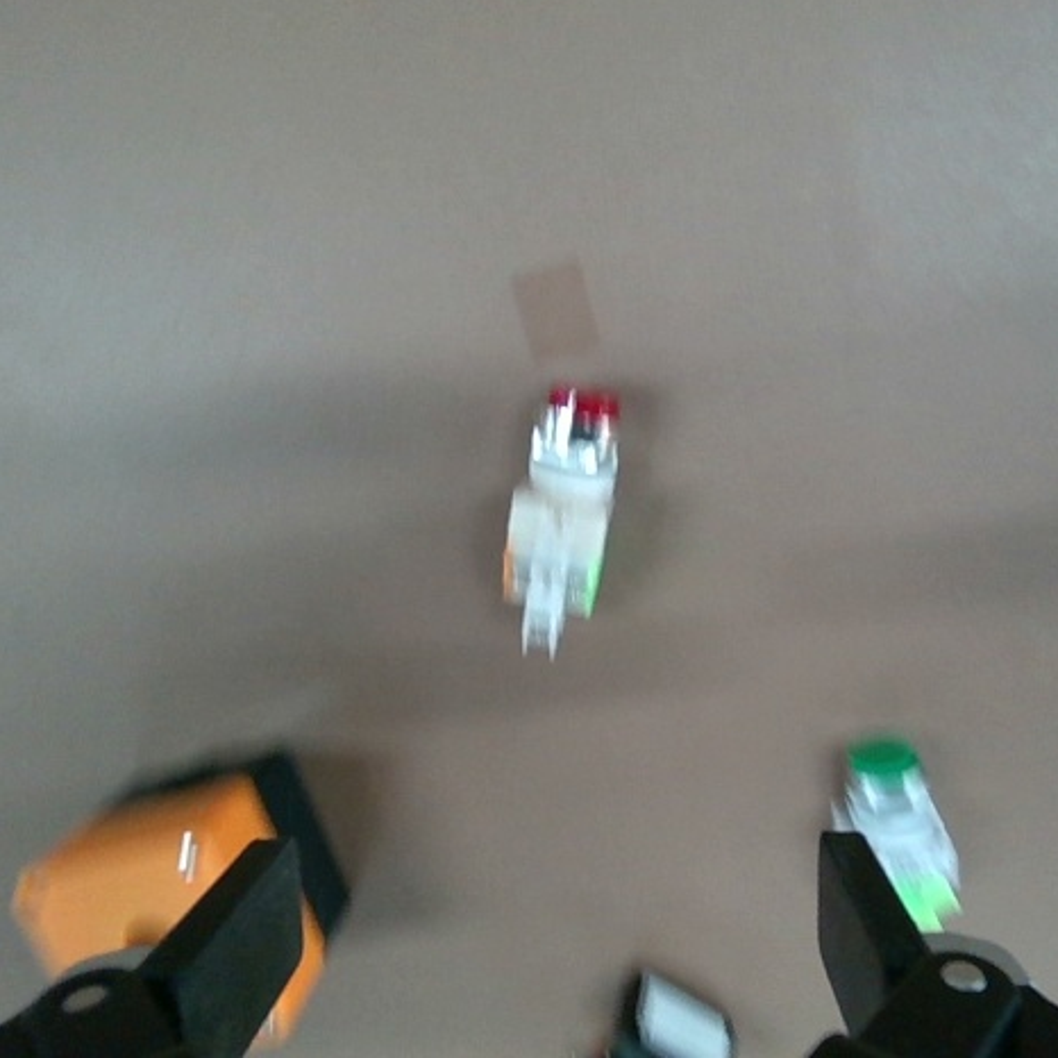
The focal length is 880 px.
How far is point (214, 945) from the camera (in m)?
0.118
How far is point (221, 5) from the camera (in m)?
0.272
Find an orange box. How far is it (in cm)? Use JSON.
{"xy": [148, 891], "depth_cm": 28.0}
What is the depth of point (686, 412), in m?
0.298
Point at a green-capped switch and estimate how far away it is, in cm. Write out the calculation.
Location: (897, 827)
Opposite edges: (857, 744), (931, 932)
Span in pixels = √((931 − 857)² + (932 − 744)²) = 202 px
Real span ≈ 7.0 cm
Distance = focal length × real span / span in pixels = 880 × 7.0 / 202 = 30.5 cm
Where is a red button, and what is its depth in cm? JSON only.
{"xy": [564, 518], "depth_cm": 27.7}
